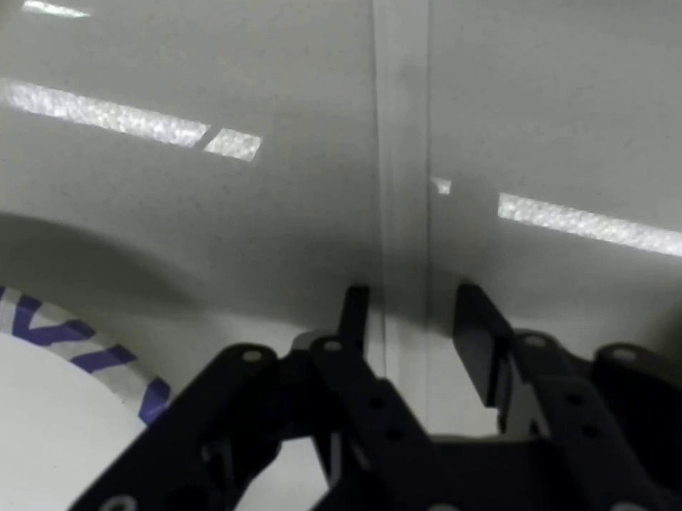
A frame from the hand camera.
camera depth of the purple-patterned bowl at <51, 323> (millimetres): 125
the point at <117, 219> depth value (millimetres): 153
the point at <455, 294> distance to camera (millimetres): 172
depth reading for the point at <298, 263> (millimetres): 163
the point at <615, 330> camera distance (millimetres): 182
